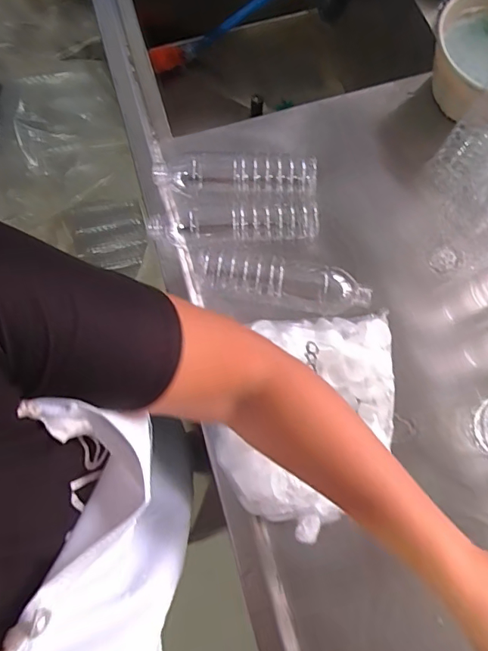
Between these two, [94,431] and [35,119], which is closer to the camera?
[94,431]

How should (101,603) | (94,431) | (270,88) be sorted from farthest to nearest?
(270,88) > (101,603) > (94,431)

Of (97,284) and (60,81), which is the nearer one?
(97,284)

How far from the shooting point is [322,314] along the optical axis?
0.539 m

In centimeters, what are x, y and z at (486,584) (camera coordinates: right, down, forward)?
(17.5, 18.3, 35.5)

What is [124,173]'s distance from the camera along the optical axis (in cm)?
113.4

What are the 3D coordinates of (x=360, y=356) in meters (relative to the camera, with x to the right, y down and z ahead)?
(0.126, 0.030, 0.498)

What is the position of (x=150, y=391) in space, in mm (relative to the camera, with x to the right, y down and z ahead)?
(-56, 38, 287)

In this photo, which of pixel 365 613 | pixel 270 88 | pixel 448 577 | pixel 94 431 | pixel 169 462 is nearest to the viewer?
pixel 94 431

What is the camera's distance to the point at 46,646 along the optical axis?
9.97 inches

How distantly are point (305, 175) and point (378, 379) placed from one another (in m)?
0.266

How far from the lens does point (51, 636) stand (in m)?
0.258

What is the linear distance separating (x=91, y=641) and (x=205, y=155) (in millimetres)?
484

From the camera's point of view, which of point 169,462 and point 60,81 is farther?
point 60,81

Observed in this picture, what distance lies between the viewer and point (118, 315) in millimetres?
278

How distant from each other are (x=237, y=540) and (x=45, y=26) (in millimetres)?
1184

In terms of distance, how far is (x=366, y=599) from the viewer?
52.2 cm

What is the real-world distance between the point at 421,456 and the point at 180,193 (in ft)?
1.388

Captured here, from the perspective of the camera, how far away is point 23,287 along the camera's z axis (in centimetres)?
23.1

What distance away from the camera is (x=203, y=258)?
20.90 inches

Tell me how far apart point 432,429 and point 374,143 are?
0.409m

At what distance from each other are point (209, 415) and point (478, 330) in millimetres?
435

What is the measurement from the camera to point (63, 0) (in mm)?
1000
